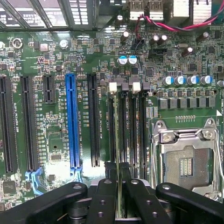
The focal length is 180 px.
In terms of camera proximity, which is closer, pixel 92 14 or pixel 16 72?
pixel 92 14

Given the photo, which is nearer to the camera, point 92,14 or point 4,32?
point 92,14

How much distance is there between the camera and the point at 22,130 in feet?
0.58

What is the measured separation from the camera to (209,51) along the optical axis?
0.19 metres

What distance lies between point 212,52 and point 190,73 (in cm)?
3.2

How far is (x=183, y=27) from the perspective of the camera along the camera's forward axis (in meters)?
0.17

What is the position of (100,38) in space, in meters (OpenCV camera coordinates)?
(-0.012, -0.071, 0.180)

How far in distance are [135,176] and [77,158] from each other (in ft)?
0.21

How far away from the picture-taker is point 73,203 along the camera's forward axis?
3.59 inches

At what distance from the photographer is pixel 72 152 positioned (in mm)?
176

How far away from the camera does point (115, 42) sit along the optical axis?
7.15 inches

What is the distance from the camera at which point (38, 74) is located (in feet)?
0.58

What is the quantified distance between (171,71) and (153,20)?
0.05 meters

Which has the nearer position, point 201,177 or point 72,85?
point 72,85

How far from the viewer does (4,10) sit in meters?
0.14

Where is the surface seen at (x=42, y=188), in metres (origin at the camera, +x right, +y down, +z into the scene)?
(-0.070, 0.077, 0.183)

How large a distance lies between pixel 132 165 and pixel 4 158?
126 mm
